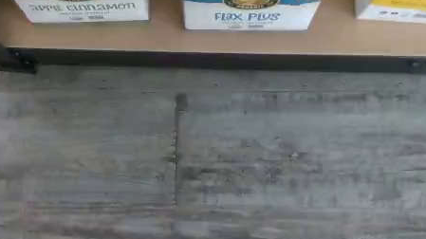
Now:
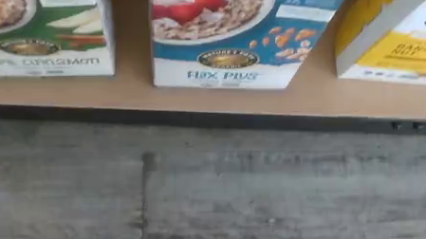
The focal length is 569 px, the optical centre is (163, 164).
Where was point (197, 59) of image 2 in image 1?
[223, 0]
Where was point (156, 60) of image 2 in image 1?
[185, 3]
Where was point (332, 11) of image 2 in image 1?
out of view
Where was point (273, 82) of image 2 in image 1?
[295, 22]
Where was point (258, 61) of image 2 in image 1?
[279, 1]
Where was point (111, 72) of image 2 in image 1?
[146, 17]
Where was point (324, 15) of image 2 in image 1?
out of view
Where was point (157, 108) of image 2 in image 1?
[188, 50]
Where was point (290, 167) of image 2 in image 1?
[313, 105]
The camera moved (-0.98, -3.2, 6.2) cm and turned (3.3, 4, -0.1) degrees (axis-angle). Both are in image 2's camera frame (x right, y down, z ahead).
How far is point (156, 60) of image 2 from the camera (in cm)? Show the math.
Match in image 1: (185, 3)
Lens distortion: small
Corrected for the turn = (185, 3) rotated by (-3.3, -4, 0.1) degrees = (145, 38)
Disparity in y = 38 - 60 = -22 px
Pixels from centre = 38 - 164 = -126 px
Depth = (focal length * move down - pixels from centre * move ahead) / disparity = (569 * (-3.2) - (-126) * 6.2) / (-22) = (-1820.8 - (-781.2)) / (-22) = -1039.6 / (-22) = 47.3 cm
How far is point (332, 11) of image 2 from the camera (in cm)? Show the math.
Match in image 1: out of view, so can't triangulate
Depth by eye ~ 38.9 cm
